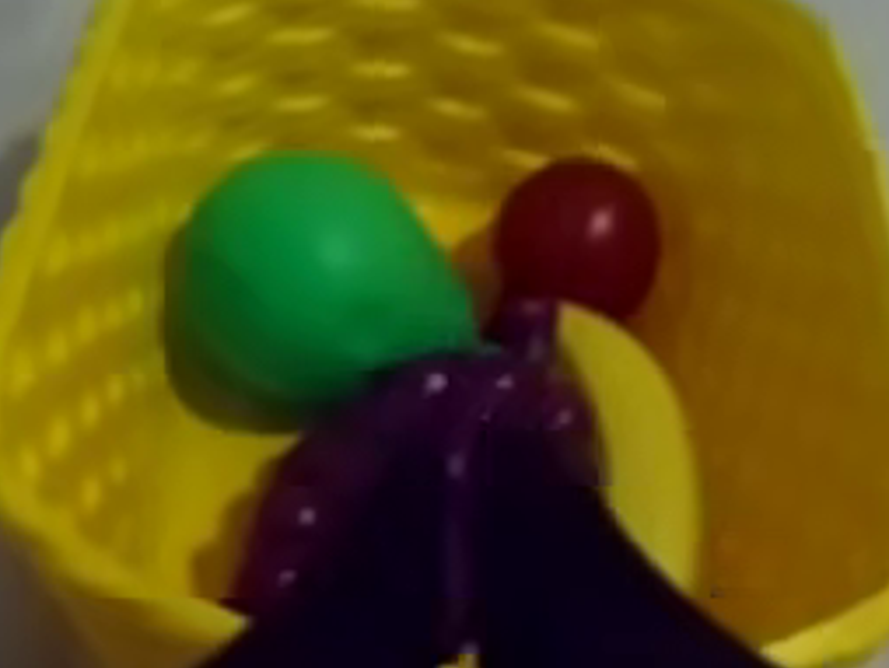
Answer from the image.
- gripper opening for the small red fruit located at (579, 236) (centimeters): 4.8
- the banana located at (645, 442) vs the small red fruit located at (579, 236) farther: small red fruit
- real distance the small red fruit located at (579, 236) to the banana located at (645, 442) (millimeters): 71
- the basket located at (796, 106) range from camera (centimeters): 34.3
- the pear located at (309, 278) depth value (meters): 0.330
